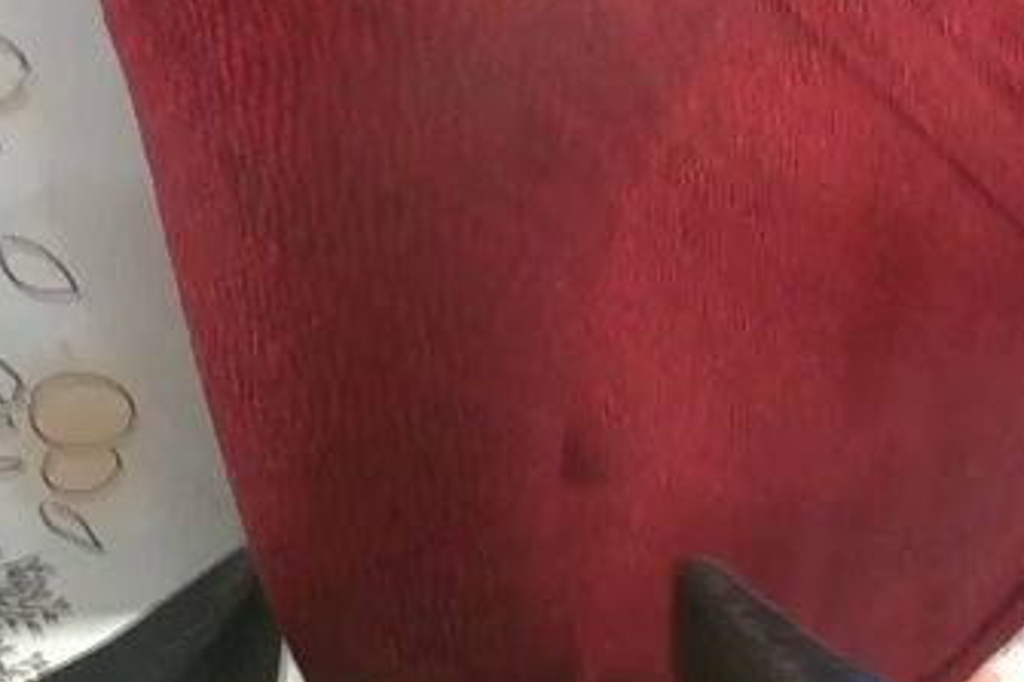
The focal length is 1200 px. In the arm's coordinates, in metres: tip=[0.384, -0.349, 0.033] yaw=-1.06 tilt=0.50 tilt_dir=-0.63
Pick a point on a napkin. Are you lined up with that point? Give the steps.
Napkin: at (729, 276)
Going straight down, the gripper lands at: (472, 584)
Gap right in the picture ~ 0.039 m
Gap up in the picture ~ 0.029 m
Picture right, in the arm's axes = (cos(yaw), sin(yaw)) = (cos(-1.06), sin(-1.06)) = (0.489, -0.872)
Picture up, in the arm's axes = (-sin(yaw), cos(yaw)) = (0.872, 0.489)
Move = gap right * picture right + gap up * picture up = 0.039 * (0.489, -0.872) + 0.029 * (0.872, 0.489) = (0.044, -0.020) m
Goal = tip + move = (0.384, -0.349) + (0.044, -0.020) = (0.428, -0.369) m
Distance to move = sqrt(0.044**2 + (-0.020)**2) = 0.048 m
Lined up (within 0.02 m)? 0.048 >= 0.02, so no
